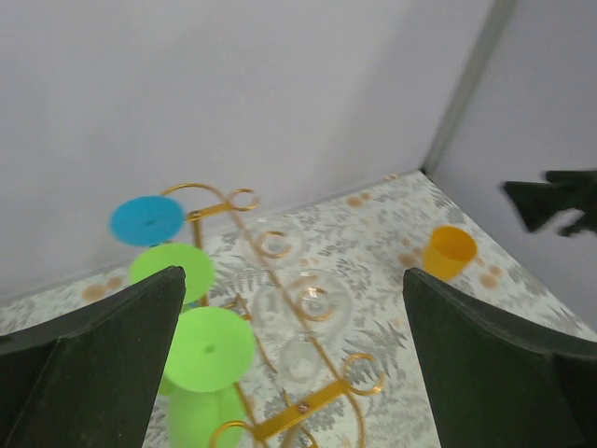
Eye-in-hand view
Is the point at (292, 367) nearer than 200 cm to the camera or not? Reply YES or NO. -> YES
What's the depth of the point at (372, 211) in this frame? -> About 92 cm
What distance separates the point at (46, 163) from the camera? -> About 53 cm
Compute the depth of the point at (42, 390) in camera coordinates. -> About 7 cm
I want to know how far the point at (46, 372) is from the camera. -> About 7 cm
What's the depth of the point at (86, 94) in this frame? -> About 49 cm
what depth is the point at (131, 76) at -> About 51 cm
